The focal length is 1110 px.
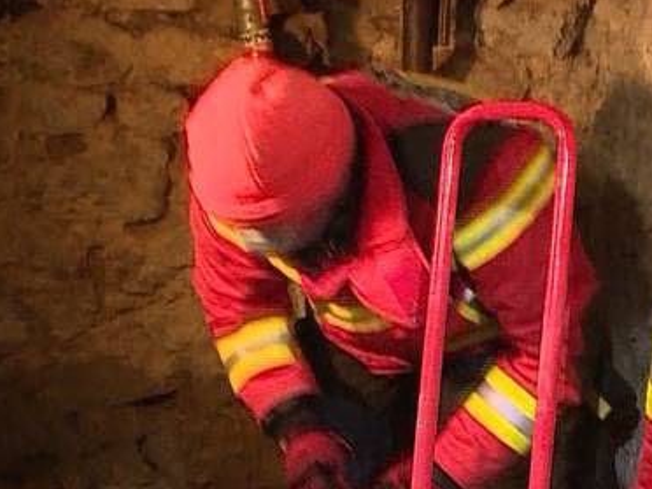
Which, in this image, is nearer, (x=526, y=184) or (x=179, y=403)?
(x=526, y=184)

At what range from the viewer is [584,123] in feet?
6.24

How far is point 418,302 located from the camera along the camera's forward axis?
65.1 inches

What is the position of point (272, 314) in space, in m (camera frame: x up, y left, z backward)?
(-0.13, 0.09, -2.00)

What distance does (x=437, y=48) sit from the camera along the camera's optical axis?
6.57 feet

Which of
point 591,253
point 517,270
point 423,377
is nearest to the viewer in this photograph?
point 423,377

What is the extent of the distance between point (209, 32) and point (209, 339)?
2.01 feet

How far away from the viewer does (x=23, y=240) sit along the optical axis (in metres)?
2.19

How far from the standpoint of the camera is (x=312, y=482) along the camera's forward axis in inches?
75.4

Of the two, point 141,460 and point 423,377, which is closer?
point 423,377

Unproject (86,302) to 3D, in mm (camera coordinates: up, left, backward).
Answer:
(-116, 463, -2240)

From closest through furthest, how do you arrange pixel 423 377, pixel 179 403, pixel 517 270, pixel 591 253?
pixel 423 377
pixel 517 270
pixel 591 253
pixel 179 403

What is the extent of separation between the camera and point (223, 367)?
2.29 metres

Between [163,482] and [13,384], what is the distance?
363mm

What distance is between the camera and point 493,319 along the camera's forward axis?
169cm

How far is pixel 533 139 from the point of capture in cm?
161

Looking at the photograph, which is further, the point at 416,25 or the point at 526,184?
the point at 416,25

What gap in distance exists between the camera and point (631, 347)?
1.79 m

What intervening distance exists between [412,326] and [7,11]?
0.95 metres

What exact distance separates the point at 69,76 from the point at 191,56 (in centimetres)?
22

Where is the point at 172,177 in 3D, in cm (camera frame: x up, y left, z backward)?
(12, 29, -216)

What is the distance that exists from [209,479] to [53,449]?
319 mm

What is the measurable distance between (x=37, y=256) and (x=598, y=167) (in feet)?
3.51
